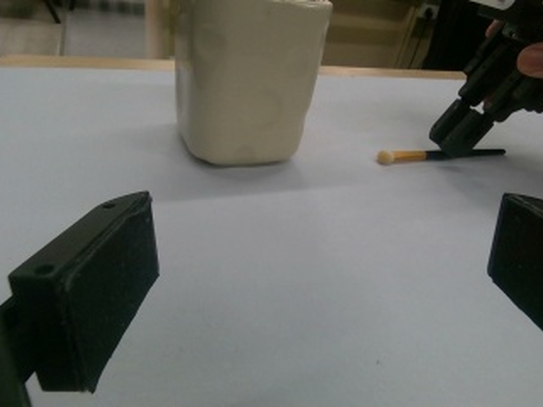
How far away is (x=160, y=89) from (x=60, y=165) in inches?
5.90

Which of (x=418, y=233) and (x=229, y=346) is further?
(x=418, y=233)

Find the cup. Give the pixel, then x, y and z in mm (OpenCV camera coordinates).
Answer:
(253, 77), at (-10, -74, 216)

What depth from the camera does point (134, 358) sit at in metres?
0.143

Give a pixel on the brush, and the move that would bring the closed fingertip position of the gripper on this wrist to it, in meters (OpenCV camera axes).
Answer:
(416, 156), offset (0.111, -0.048, 0.200)

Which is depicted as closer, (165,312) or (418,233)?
(165,312)

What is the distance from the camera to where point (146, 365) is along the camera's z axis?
141 millimetres

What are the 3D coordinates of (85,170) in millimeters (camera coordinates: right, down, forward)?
(-115, -21, 233)

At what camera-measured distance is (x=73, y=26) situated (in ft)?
9.308

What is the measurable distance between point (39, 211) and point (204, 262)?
93 mm

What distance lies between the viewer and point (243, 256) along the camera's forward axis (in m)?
0.194

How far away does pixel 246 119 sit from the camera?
0.761ft

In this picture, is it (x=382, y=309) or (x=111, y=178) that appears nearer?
(x=382, y=309)

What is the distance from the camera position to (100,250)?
72mm

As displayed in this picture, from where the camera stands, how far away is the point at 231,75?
213 millimetres

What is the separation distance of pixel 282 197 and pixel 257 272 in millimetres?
69

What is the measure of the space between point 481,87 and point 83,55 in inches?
104.10

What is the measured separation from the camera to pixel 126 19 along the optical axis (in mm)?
3207

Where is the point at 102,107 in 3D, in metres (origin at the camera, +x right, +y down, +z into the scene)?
(-0.137, -0.078, 0.304)
